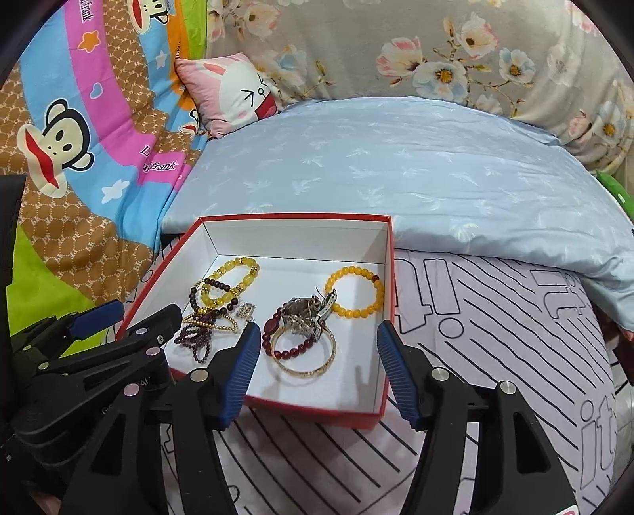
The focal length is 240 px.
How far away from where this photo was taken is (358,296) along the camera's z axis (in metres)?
0.249

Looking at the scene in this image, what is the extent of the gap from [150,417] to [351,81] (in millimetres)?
1062

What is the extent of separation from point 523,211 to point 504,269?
122 mm

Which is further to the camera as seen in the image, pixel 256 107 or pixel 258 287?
pixel 256 107

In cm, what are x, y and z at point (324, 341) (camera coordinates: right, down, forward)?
(0.6, 6.8, 21.7)

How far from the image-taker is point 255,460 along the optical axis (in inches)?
5.64

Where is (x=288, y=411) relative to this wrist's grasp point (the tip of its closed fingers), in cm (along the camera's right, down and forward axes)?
(-1.9, 5.2, 0.2)

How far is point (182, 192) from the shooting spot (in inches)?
16.08

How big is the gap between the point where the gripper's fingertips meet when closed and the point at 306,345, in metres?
0.091

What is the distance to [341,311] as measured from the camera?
0.763ft

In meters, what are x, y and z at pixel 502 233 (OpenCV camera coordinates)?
(0.227, -0.040, 0.238)

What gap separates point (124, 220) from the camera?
13.52 inches

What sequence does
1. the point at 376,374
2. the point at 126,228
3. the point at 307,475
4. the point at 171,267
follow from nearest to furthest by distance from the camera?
the point at 307,475 → the point at 376,374 → the point at 171,267 → the point at 126,228

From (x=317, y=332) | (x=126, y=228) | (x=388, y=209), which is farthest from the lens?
(x=126, y=228)

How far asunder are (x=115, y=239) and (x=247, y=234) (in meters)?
0.270

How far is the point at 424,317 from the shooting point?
21.9 cm

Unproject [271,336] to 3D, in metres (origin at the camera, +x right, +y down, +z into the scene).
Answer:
(-0.044, 0.067, 0.225)

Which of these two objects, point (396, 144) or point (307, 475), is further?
point (396, 144)

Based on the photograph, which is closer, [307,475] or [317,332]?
[307,475]

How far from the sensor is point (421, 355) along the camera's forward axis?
0.088 metres

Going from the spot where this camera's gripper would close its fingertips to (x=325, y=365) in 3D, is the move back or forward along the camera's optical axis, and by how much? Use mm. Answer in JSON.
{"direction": "forward", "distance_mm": 68}

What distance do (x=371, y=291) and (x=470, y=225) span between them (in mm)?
147

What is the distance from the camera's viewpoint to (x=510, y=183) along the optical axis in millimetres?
330

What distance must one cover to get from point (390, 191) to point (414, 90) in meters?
0.760

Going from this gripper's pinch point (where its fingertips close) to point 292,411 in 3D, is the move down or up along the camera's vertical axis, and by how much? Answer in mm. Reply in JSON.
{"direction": "down", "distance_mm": 50}

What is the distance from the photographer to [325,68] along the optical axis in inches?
28.61

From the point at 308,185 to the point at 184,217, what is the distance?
0.201 m
